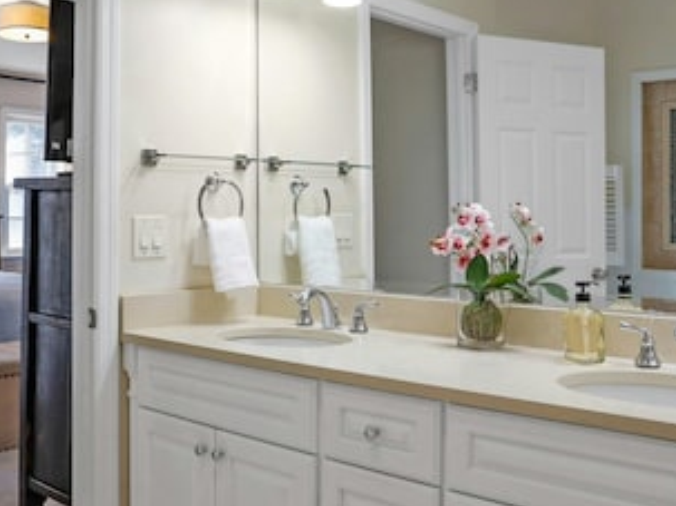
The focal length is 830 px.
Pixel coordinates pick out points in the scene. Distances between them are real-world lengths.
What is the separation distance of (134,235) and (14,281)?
3.14 metres

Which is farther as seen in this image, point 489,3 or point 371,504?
point 489,3

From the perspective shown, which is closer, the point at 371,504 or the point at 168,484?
the point at 371,504

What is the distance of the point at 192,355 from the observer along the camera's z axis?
6.86 feet

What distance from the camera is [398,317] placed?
236 centimetres

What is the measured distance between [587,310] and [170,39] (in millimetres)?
1406

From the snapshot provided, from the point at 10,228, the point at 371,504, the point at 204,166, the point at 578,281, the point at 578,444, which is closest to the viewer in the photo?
the point at 578,444

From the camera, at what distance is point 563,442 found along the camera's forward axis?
1448 millimetres

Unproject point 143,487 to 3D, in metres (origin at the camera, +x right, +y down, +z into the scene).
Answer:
(-0.53, 0.63, 2.23)

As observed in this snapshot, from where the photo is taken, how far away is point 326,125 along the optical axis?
8.71 feet

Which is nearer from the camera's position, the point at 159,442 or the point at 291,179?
the point at 159,442

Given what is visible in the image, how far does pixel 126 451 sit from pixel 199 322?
0.43m

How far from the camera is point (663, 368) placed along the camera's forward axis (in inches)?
70.2

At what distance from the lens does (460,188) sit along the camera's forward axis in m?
2.27

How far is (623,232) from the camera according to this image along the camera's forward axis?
197 cm

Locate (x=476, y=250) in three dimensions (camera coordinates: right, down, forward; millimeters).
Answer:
(342, -7, 2082)

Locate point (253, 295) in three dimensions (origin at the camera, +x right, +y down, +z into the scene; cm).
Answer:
(-28, 14, 270)

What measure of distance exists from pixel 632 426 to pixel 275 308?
4.81ft

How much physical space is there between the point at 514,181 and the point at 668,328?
54cm

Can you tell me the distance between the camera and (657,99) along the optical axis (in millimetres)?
1915

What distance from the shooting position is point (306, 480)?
1829 mm

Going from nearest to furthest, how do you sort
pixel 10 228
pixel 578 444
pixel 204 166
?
pixel 578 444 < pixel 204 166 < pixel 10 228

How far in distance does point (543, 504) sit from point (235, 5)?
1818mm
